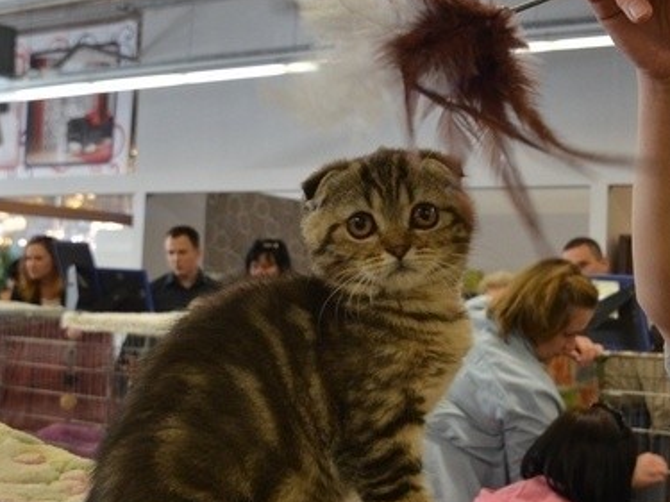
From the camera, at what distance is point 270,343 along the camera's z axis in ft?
3.29

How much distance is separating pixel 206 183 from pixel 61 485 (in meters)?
6.17

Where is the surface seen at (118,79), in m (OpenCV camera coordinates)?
(-1.24, -1.01, 5.73)

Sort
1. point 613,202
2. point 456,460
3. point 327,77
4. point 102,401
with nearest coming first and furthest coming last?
1. point 327,77
2. point 456,460
3. point 102,401
4. point 613,202

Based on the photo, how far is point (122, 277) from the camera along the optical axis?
4249 millimetres

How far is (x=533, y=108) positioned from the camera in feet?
2.66

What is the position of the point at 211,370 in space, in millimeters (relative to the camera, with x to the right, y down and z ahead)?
(-119, 118, 956)

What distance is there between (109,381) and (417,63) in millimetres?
2379

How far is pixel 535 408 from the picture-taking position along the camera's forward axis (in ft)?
7.55

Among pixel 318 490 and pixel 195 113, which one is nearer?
pixel 318 490

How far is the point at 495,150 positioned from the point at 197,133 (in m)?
6.95

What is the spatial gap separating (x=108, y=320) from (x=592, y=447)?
1.42 metres

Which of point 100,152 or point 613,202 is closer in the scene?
point 613,202

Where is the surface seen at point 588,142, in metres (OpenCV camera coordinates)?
(0.28, -0.12, 1.00)

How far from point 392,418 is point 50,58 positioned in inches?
322

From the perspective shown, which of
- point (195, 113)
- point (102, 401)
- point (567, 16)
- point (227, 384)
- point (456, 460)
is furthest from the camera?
point (195, 113)

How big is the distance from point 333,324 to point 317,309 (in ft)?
0.09

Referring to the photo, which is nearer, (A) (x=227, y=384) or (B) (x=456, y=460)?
(A) (x=227, y=384)

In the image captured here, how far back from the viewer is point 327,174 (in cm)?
103

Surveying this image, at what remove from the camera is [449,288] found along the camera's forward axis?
1.02 m

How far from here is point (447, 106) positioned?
79 cm

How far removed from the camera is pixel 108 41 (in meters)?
8.05

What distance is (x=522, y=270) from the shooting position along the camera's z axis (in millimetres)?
2380
